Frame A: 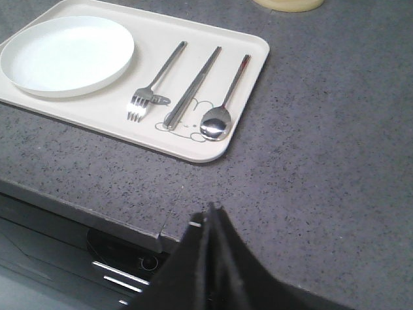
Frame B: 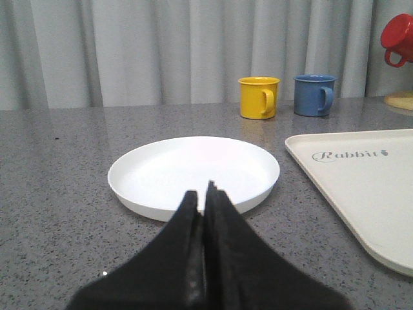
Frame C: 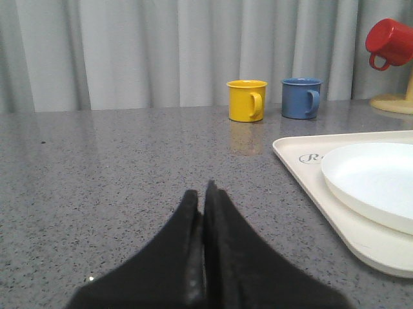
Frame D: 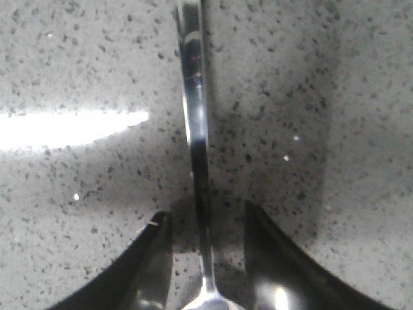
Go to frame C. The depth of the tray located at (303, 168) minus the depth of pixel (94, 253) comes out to 13.2 cm.
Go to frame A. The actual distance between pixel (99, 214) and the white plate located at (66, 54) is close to 28.6 cm.
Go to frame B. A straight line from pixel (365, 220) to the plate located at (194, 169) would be 19.5 cm long.
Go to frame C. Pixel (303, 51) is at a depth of 70.5 cm.
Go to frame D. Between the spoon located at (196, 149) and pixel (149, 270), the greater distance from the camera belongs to the spoon located at (196, 149).
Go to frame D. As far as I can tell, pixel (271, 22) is 10.7 cm from the camera.
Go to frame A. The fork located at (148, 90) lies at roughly 42.2 cm from the camera.
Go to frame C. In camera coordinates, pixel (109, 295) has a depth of 5.6 cm.
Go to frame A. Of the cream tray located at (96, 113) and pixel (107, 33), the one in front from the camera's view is the cream tray located at (96, 113).
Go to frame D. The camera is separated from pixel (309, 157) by 12.3 cm.
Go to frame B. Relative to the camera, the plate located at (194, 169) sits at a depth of 39.3 cm.
